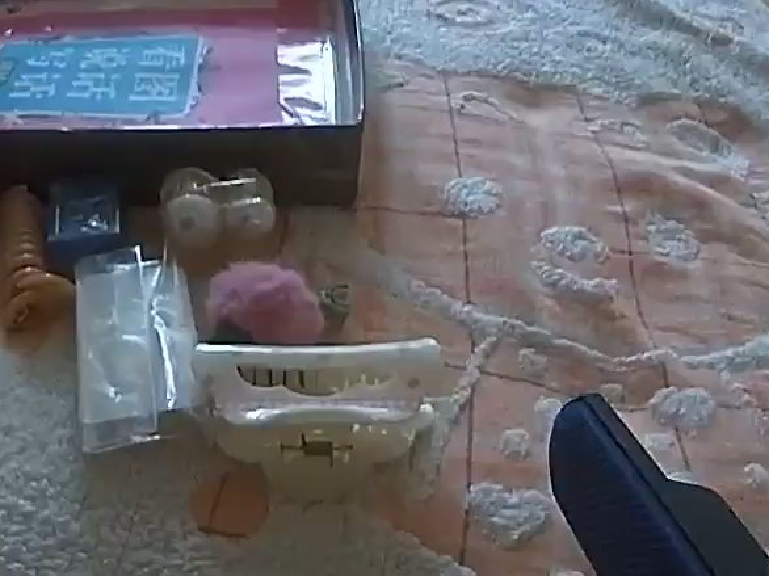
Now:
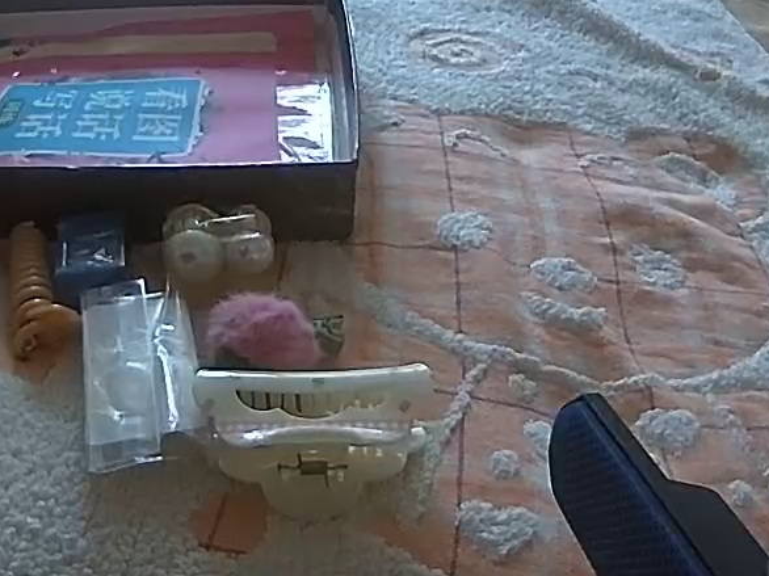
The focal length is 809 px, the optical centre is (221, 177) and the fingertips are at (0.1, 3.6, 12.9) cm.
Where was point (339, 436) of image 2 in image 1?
[344, 416]
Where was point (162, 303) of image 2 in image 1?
[158, 272]
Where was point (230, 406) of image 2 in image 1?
[230, 382]
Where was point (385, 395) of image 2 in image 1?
[392, 371]
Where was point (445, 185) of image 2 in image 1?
[452, 149]
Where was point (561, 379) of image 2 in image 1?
[572, 354]
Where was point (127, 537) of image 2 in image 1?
[123, 519]
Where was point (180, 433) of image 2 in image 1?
[178, 411]
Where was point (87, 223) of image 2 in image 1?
[81, 187]
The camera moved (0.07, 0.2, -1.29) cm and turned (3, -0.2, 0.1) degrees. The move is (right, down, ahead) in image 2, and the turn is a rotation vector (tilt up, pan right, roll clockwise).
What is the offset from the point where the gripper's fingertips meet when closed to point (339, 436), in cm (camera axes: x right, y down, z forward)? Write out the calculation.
Same point in image 1: (344, 416)
Lens distortion: too large to triangulate
Depth: about 22.6 cm
Right of the camera: about 3.5 cm
Down from the camera: about 7.6 cm
Offset = (right, down, depth) - fingertips = (3.5, 7.6, 22.6) - (0.1, 3.6, 12.9) = (3.4, 4.0, 9.7) cm
Between the fingers? no
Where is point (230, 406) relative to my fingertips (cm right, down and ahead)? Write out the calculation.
Same point in image 1: (230, 382)
Lens distortion: too large to triangulate
Depth: about 24.2 cm
Right of the camera: about 0.3 cm
Down from the camera: about 7.0 cm
Offset = (right, down, depth) - fingertips = (0.3, 7.0, 24.2) - (0.1, 3.6, 12.9) = (0.2, 3.4, 11.3) cm
Between the fingers? no
